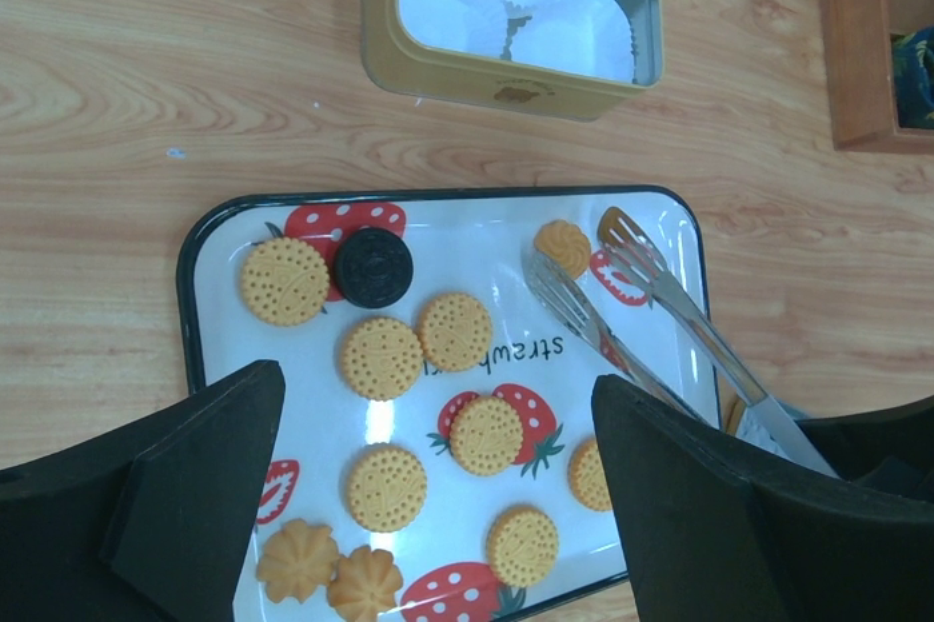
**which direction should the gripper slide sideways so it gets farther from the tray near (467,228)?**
Left

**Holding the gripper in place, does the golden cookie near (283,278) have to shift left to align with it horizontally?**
No

